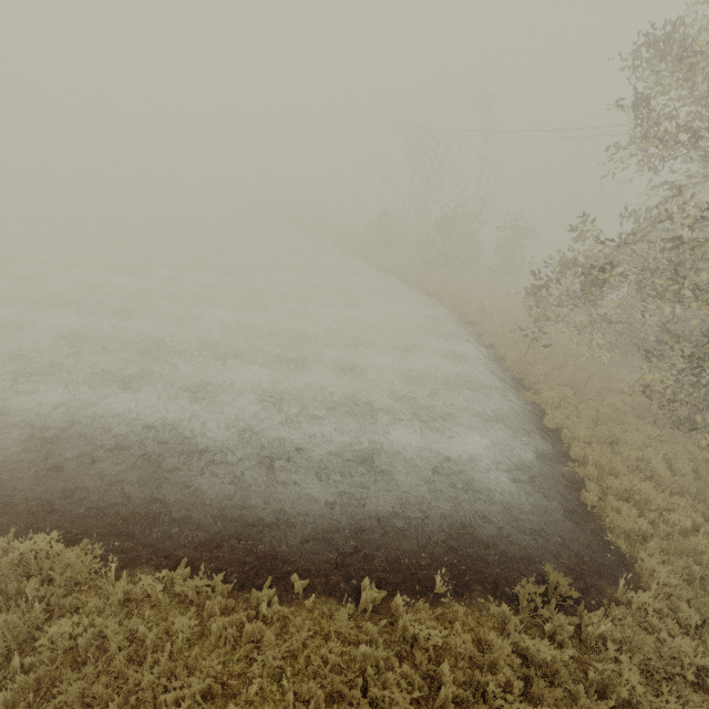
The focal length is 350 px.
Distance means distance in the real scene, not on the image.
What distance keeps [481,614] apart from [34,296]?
60.2ft

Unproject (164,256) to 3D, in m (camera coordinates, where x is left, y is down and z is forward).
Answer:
(12.12, -6.25, 22.61)

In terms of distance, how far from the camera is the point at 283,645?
15.6ft

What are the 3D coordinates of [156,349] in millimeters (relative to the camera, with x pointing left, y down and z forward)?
(6746, -170, 12094)

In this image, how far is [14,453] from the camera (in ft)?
23.9

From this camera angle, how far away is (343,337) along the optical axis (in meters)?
15.8

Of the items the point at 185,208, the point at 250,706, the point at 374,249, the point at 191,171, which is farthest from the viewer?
the point at 191,171

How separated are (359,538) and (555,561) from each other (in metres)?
3.98

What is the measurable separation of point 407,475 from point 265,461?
3.40 metres

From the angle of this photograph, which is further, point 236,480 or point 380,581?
point 236,480

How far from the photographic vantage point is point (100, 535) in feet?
19.9

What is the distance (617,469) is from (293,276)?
1949 cm

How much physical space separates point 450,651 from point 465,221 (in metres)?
27.3

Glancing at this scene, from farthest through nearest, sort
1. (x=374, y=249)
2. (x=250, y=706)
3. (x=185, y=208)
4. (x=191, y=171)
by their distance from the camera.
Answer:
(x=191, y=171) → (x=185, y=208) → (x=374, y=249) → (x=250, y=706)

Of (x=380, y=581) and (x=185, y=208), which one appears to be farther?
(x=185, y=208)

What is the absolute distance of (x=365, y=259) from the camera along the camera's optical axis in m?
29.1

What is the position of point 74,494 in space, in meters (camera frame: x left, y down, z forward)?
(5.27, 2.64, 6.68)

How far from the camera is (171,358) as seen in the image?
462 inches

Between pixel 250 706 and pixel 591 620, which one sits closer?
pixel 250 706

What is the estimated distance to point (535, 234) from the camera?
26.8 m
